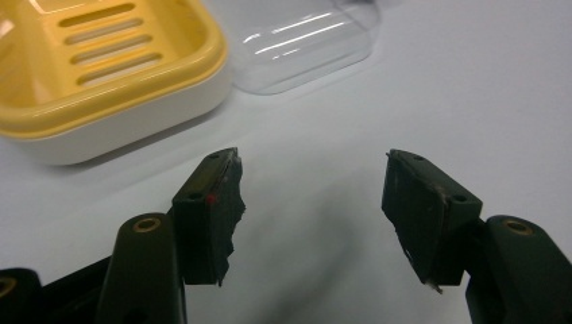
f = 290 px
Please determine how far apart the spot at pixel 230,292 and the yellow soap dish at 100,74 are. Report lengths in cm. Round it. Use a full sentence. Between the spot at pixel 230,292 and the yellow soap dish at 100,74, the distance is 13 cm.
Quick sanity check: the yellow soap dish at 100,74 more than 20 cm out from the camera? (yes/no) No.
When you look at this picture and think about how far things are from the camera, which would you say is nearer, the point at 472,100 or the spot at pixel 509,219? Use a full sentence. Of the spot at pixel 509,219 and the point at 472,100, the one nearer the lens is the spot at pixel 509,219.
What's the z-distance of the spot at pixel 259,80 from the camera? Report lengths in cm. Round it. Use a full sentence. The spot at pixel 259,80 has a depth from the camera of 16 cm.
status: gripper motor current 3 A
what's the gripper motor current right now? the gripper motor current is 3 A.
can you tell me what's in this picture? a gripper's two dark jaws are open over a white surface, with a yellow and white slotted container and a clear plastic piece behind them.
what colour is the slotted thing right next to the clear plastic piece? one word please yellow
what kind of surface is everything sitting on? a plain white surface
